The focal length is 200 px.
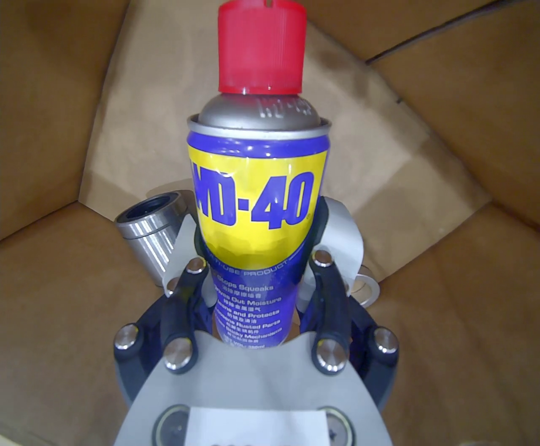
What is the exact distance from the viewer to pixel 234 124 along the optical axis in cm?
6.9

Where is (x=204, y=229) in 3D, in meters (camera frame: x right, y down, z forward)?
(-0.028, 0.006, 0.097)

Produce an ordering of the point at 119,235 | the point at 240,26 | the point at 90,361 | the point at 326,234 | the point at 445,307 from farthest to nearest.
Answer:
the point at 119,235
the point at 445,307
the point at 90,361
the point at 326,234
the point at 240,26

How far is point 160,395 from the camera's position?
49 millimetres

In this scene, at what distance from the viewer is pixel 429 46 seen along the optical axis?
0.06 meters

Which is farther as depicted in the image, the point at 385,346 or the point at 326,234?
the point at 326,234

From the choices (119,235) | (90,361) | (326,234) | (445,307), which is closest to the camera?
(326,234)

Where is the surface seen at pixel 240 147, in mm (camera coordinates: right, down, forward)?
(-7, -23, 68)

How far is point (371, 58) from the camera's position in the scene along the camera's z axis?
0.339ft

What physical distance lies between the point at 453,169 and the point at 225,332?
0.20m

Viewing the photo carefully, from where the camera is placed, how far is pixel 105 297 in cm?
14.6

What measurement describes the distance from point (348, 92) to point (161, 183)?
0.16m

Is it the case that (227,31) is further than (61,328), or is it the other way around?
(61,328)

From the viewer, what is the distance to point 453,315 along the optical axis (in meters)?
0.13

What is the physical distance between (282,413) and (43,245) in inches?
7.79

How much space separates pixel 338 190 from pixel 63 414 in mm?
217

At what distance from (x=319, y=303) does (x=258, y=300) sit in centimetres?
3.7

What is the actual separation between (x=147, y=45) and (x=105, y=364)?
20.6cm

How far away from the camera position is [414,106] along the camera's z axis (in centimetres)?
11.5

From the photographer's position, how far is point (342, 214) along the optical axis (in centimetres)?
9.5

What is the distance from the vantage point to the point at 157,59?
126 millimetres

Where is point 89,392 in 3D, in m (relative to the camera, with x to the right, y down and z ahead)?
(-0.099, 0.101, 0.105)

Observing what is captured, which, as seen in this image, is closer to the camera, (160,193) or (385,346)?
(385,346)
